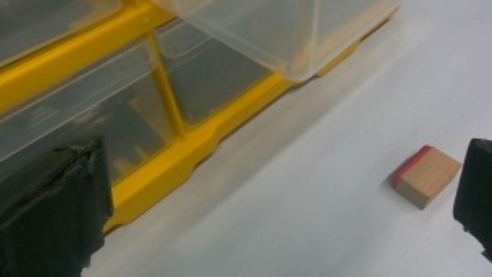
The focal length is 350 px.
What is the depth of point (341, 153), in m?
0.25
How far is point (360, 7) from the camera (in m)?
0.12
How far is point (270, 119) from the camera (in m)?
0.28
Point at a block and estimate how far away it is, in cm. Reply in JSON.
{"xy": [426, 177], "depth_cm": 21.1}
